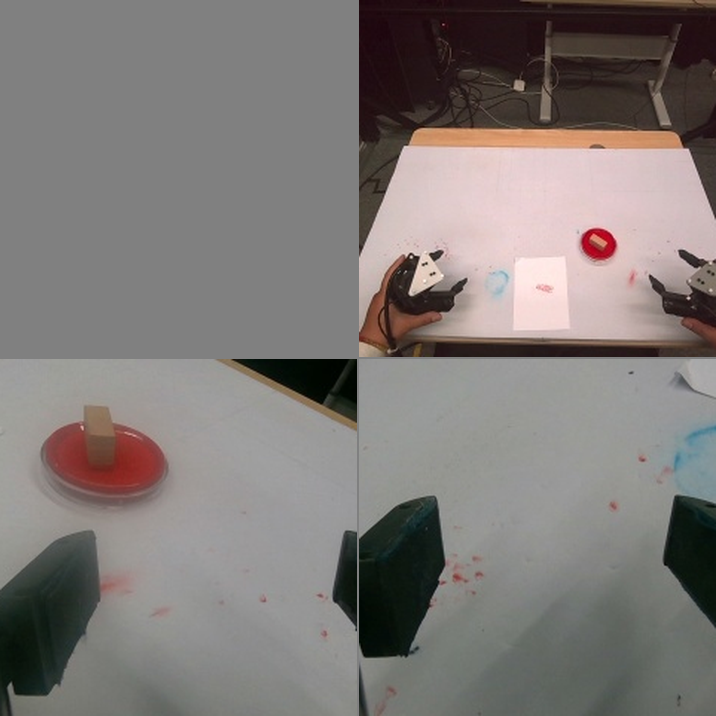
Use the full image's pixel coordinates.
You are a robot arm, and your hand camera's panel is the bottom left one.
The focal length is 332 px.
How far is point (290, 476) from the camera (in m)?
0.285
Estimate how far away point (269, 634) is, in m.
0.168
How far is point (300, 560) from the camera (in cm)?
21.3
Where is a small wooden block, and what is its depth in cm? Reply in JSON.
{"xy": [99, 432], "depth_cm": 18.5}
